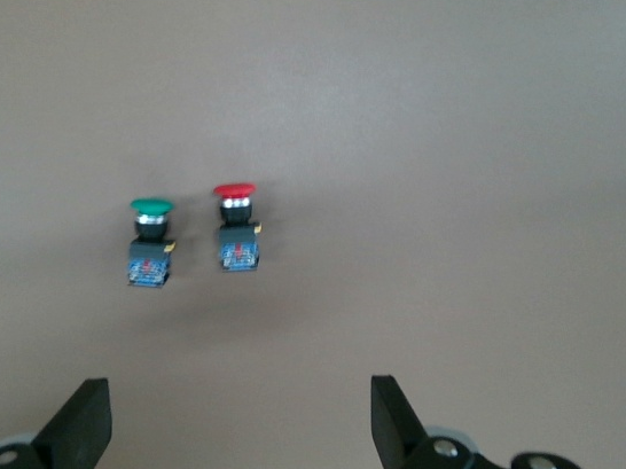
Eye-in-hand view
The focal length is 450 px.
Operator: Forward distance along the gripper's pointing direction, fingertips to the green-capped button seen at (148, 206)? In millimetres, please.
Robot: Roughly 245 mm.
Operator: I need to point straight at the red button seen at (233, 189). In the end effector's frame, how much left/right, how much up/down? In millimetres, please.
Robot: Move the gripper 20 mm to the left and 62 mm up.
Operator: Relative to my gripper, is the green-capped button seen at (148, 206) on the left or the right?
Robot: Left.
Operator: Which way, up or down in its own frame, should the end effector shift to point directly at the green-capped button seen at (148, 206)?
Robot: Move the gripper up.
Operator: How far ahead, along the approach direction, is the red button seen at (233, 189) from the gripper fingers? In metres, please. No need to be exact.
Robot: Approximately 0.25 m.
